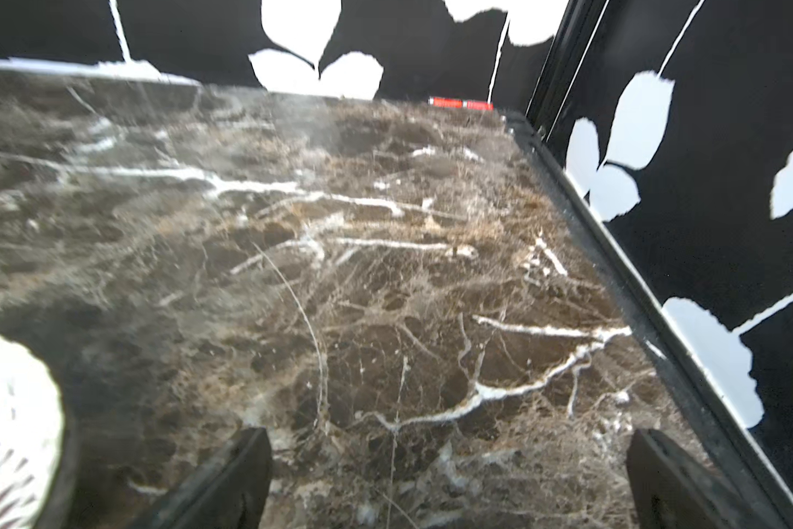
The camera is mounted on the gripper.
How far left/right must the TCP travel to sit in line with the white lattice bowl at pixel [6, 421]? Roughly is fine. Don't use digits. left by one hundred thirty-seven millimetres
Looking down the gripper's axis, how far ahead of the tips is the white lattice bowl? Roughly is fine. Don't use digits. fourteen millimetres
